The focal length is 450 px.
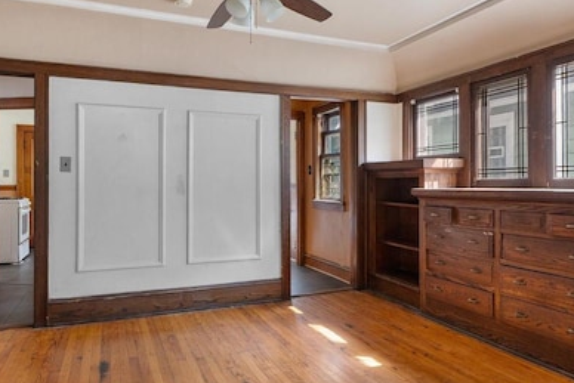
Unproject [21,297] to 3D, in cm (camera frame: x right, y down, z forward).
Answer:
(-266, 106, 459)

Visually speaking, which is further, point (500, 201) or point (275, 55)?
point (275, 55)

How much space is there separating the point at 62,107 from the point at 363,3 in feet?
8.63

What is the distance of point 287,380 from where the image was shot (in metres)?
2.76

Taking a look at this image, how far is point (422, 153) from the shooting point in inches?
197

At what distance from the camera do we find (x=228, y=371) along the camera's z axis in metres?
2.88

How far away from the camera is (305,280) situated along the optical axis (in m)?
5.44

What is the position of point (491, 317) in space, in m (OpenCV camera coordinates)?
(1.50, 0.92, 3.32)

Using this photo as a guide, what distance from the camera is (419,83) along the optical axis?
15.7 ft

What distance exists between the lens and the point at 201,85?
13.7 ft

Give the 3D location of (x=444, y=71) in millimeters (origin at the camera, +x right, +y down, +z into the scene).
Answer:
(1593, -1215, 4459)

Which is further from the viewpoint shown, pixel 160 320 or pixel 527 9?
pixel 160 320

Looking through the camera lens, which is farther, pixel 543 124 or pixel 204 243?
pixel 204 243

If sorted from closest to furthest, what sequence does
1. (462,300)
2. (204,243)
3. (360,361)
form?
1. (360,361)
2. (462,300)
3. (204,243)

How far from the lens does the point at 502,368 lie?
290cm

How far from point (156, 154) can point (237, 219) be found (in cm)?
99

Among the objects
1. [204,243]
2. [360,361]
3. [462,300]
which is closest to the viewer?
[360,361]

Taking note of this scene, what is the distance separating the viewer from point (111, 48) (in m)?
3.82

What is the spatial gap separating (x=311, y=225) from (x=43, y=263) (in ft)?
11.1

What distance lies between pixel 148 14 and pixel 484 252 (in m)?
3.32

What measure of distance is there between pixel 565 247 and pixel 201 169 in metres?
2.97

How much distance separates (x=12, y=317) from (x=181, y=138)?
6.95ft

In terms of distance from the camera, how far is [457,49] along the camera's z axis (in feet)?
13.5
